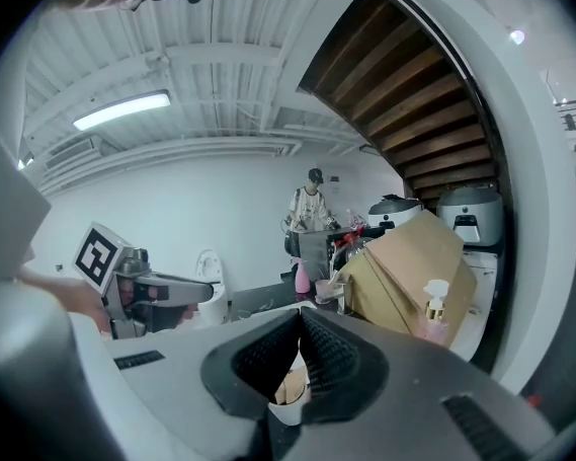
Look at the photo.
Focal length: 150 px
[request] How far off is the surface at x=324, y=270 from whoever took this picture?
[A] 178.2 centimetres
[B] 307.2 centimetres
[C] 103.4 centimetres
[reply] [C] 103.4 centimetres
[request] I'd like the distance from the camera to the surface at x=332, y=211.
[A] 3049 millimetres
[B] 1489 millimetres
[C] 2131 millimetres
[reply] [A] 3049 millimetres
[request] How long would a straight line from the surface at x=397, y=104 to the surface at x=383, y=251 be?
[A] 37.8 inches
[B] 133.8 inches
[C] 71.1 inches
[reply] [C] 71.1 inches
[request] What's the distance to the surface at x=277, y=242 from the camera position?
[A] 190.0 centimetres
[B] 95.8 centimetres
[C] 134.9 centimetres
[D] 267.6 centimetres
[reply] [D] 267.6 centimetres
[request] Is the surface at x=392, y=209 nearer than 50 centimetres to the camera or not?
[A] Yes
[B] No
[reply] [B] No
